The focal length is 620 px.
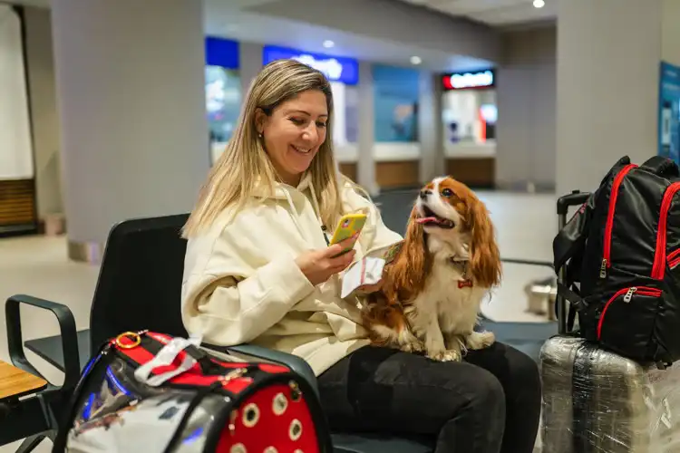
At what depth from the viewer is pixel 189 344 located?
117cm

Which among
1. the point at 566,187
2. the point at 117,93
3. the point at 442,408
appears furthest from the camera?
the point at 117,93

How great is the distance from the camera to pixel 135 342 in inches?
48.6

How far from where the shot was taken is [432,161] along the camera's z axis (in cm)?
1537

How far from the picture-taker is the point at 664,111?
3.55m

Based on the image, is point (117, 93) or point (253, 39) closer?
point (117, 93)

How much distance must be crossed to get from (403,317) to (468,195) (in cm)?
34

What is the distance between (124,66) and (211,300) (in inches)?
197

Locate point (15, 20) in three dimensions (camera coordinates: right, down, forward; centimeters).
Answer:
(-416, -265, 801)

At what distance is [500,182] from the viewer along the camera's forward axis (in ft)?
47.2

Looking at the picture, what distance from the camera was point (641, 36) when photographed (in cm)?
349

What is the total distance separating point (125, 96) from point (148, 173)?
0.75 metres

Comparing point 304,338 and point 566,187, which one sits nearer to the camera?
point 304,338

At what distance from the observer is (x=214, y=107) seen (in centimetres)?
1043

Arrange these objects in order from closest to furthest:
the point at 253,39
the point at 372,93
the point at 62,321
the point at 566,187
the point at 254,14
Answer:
the point at 62,321 < the point at 566,187 < the point at 254,14 < the point at 253,39 < the point at 372,93

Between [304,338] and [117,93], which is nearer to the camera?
[304,338]

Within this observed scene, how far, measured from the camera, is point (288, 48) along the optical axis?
10906 mm

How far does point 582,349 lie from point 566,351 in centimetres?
5

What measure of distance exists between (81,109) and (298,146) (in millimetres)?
4945

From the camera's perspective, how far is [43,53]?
8359mm

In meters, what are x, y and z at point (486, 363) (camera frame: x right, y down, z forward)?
(0.37, 0.35, 1.58)

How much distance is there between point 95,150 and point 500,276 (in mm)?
5219

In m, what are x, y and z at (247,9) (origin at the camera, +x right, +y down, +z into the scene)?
(-1.18, -2.75, 7.89)
